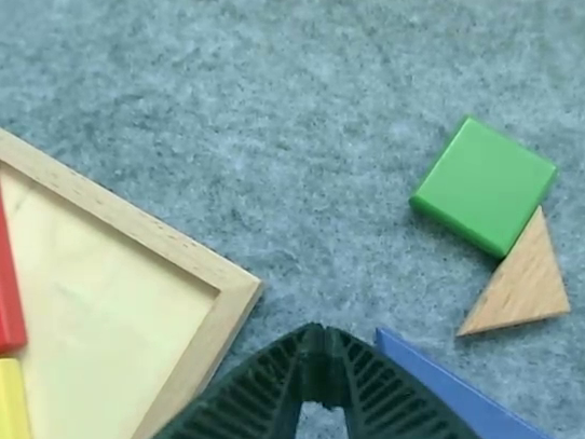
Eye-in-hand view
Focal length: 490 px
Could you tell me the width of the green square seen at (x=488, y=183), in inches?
1.3 inches

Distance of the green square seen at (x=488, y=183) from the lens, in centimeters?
15.7 centimeters

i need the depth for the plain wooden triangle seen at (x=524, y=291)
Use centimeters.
15.0 centimeters

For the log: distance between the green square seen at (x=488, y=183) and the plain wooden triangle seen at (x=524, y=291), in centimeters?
3.6 centimeters

